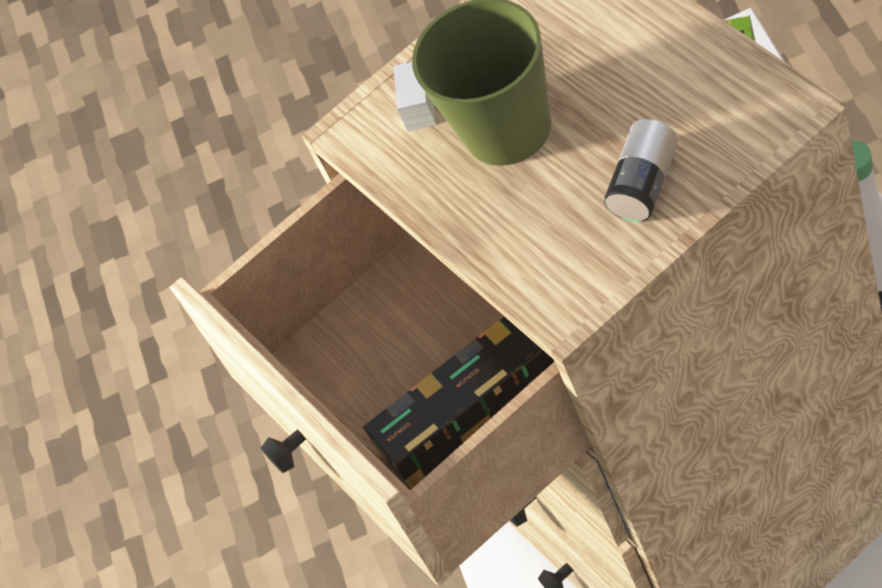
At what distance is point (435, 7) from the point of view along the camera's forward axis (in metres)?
3.534

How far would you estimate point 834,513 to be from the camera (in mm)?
1733

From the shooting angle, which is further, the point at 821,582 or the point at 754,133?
the point at 821,582

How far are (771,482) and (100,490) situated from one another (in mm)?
1750

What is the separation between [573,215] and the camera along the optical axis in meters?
1.380

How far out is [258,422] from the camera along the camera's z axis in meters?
3.165

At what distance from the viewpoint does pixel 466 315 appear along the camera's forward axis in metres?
1.530

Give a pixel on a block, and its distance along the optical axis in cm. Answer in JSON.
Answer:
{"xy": [412, 99], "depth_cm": 143.8}

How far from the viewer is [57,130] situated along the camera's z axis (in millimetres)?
3618

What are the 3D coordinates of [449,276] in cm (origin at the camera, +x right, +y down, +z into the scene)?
(0.7, -1.4, 155.4)

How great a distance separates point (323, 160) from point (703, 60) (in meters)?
0.285

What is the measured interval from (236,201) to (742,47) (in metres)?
2.074

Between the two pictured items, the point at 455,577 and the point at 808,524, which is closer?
the point at 808,524

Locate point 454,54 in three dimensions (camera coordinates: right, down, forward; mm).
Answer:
(9, -164, 1410)

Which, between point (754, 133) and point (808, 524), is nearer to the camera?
point (754, 133)

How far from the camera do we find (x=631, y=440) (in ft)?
4.714

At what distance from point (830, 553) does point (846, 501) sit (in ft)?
0.211

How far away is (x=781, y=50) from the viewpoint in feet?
10.767
